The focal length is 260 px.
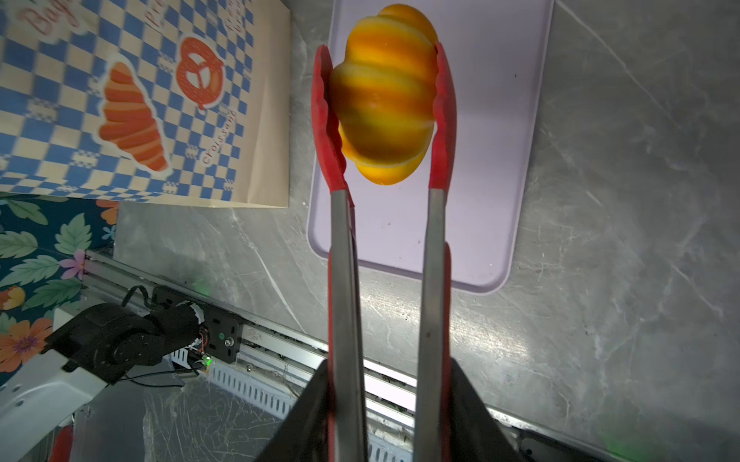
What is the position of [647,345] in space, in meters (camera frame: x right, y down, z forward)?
(0.265, 0.117, 0.264)

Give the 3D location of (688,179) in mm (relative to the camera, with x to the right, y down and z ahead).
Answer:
(297, -40, 254)

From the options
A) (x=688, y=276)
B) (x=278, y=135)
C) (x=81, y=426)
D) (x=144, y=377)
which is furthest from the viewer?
(x=81, y=426)

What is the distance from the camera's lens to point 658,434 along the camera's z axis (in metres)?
0.261

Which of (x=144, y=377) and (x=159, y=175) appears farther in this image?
(x=144, y=377)

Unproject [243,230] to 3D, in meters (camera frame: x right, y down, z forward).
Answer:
(-0.232, 0.012, 0.416)

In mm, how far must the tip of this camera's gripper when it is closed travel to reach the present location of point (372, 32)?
131

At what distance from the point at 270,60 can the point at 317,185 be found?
16.6 cm

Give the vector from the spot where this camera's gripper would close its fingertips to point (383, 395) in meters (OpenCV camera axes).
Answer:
(-0.004, 0.165, 0.250)

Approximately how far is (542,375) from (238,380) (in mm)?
434

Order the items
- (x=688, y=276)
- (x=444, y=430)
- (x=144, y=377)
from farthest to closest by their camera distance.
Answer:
(x=144, y=377), (x=688, y=276), (x=444, y=430)

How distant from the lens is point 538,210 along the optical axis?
293mm

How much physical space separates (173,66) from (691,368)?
55.0cm

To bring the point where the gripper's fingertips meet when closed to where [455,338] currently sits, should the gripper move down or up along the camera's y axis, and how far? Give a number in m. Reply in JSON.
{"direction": "down", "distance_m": 0.083}

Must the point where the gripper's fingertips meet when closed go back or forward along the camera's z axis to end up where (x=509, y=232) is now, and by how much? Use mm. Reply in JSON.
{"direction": "forward", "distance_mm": 204}

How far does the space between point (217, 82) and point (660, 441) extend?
566 millimetres

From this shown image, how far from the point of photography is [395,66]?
11.3cm

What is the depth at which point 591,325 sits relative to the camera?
27.8cm

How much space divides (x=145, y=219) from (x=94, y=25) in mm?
421

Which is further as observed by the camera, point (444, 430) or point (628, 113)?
point (628, 113)

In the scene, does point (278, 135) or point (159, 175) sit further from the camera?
point (278, 135)

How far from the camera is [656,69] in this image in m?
0.261

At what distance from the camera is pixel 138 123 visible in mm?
205

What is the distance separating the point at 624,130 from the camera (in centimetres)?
26.9

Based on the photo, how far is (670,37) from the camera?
25.7 cm

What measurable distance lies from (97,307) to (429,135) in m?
0.466

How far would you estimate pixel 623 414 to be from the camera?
0.270 metres
